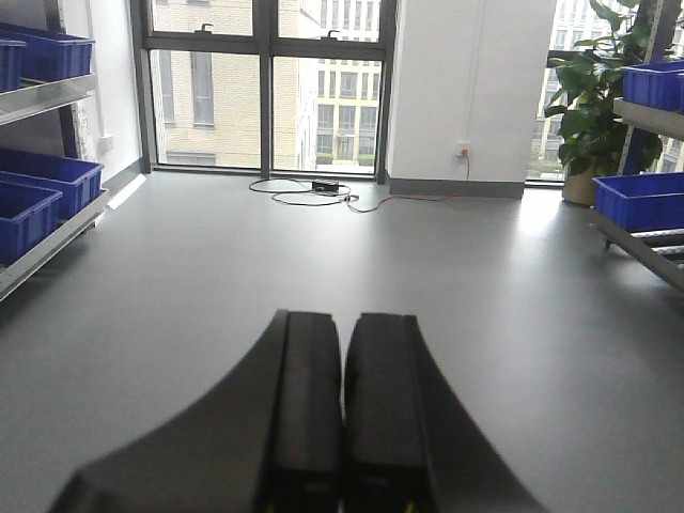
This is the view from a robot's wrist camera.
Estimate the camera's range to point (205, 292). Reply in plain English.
From the lens, point (205, 292) is about 205.9 cm away.
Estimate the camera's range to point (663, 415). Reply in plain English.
From the lens, point (663, 415) is about 147.5 cm away.
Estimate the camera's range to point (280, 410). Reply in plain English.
From the lens, point (280, 410) is about 8.8 cm away.
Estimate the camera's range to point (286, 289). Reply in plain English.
From the lens, point (286, 289) is about 210.6 cm away.
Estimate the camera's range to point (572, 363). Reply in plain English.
From the lens, point (572, 363) is about 169.1 cm away.
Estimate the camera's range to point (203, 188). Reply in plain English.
From the lens, point (203, 188) is about 336.6 cm away.
